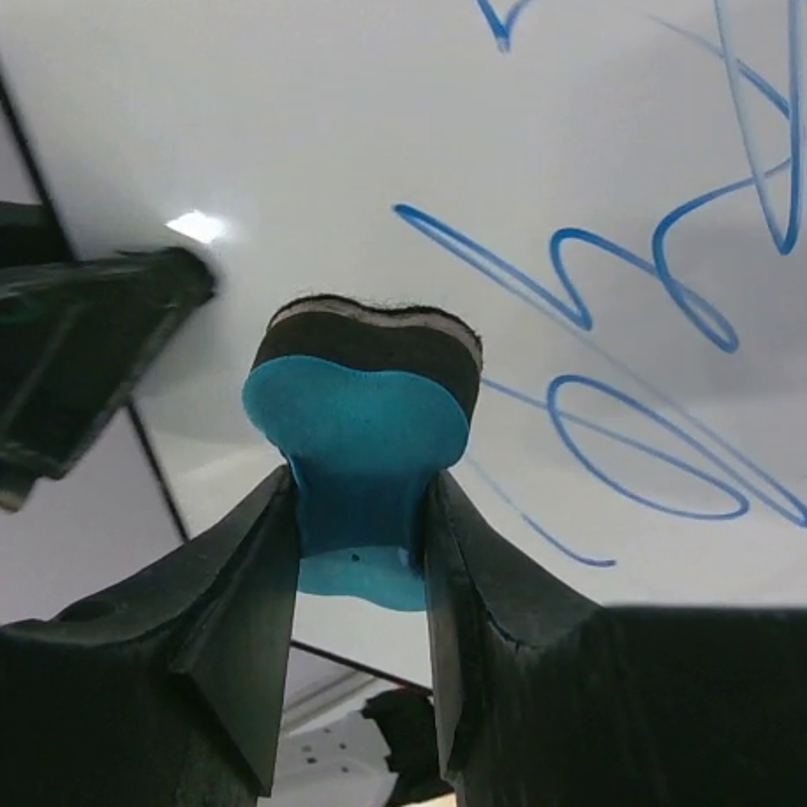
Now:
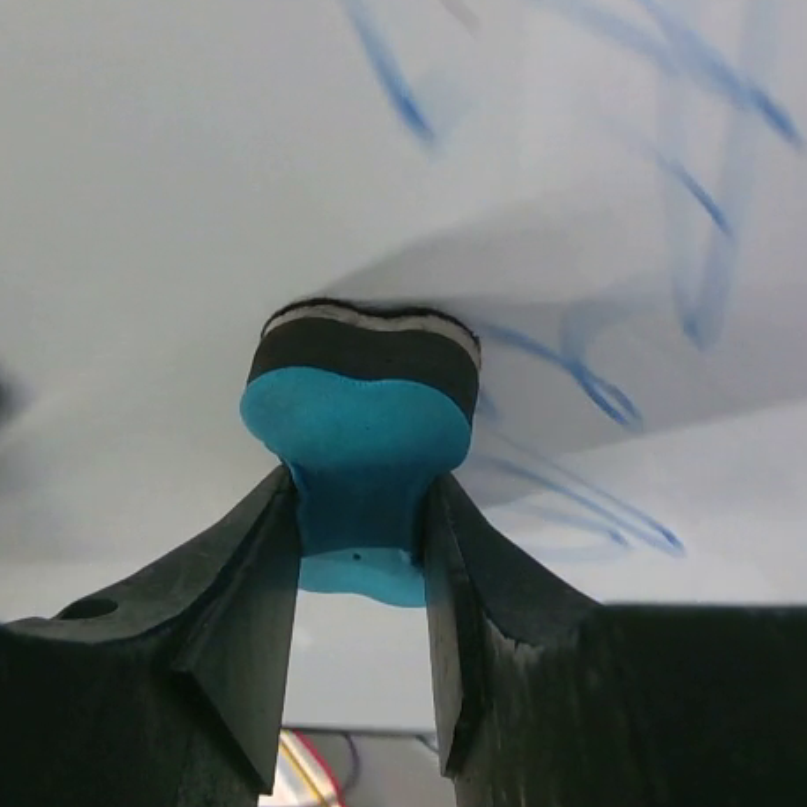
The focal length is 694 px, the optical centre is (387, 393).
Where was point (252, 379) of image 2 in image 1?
moved
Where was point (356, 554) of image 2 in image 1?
moved
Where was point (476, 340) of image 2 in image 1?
moved
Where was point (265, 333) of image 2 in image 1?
moved
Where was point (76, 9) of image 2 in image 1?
out of view
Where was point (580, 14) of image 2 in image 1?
out of view
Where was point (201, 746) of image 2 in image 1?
on the gripper
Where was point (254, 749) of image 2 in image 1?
on the gripper
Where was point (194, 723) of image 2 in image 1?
on the gripper
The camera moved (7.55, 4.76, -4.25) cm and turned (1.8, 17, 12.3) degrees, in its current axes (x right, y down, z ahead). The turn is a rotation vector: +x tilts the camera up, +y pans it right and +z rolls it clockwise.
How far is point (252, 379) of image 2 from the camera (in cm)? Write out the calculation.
In image 1: it moved, so can't triangulate
Depth ≈ 10.8 cm
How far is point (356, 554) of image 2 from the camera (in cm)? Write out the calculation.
In image 1: it moved, so can't triangulate
Depth ≈ 12.6 cm
